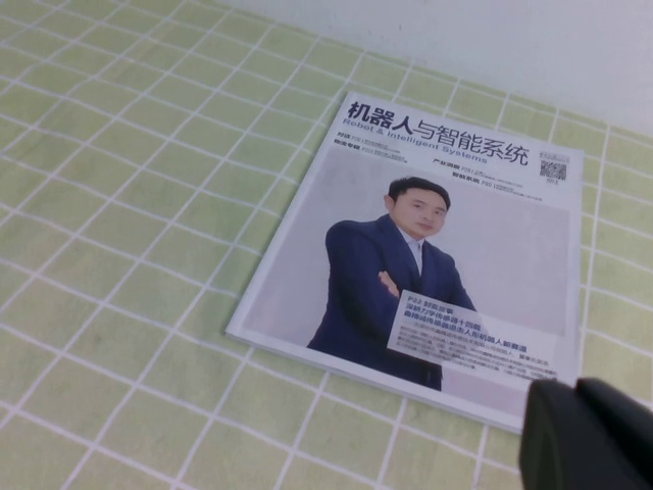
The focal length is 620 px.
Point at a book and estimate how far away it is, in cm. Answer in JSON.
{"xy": [418, 273], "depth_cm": 42.6}
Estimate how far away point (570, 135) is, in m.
0.550
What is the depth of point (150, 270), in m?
0.402
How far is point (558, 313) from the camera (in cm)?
41.8
